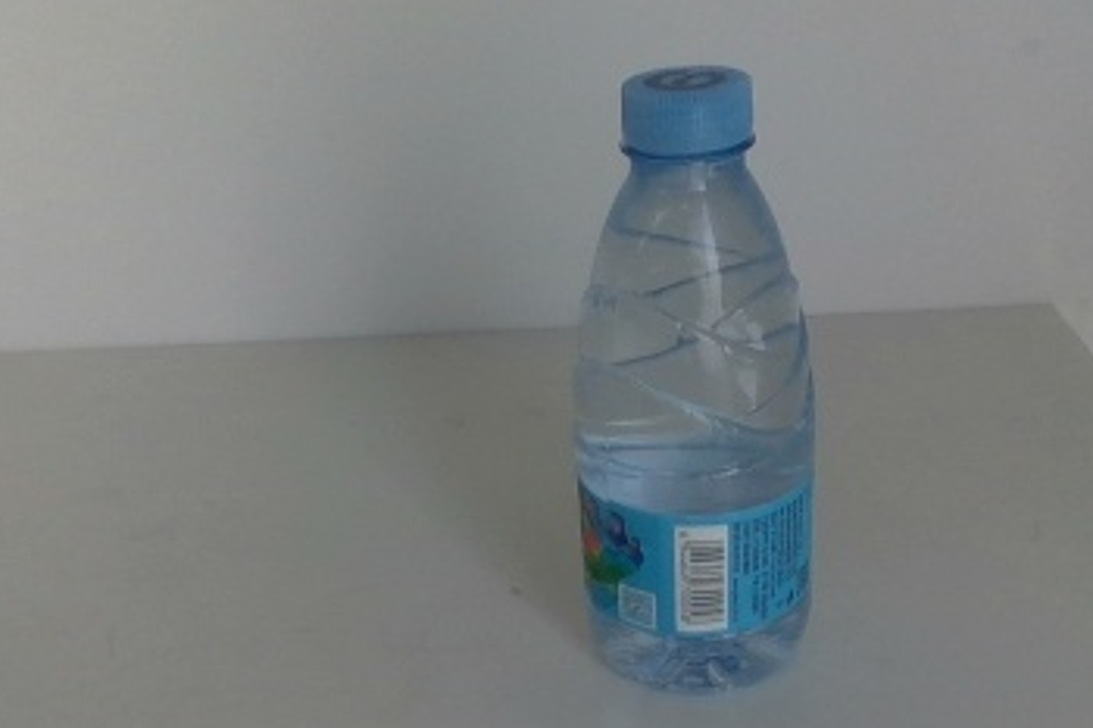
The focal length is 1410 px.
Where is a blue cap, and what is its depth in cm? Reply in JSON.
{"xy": [685, 107], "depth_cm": 32.2}
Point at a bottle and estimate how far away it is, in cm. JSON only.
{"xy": [691, 335], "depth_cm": 35.0}
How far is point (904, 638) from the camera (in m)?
0.42
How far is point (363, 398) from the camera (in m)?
0.59
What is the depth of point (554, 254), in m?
0.63
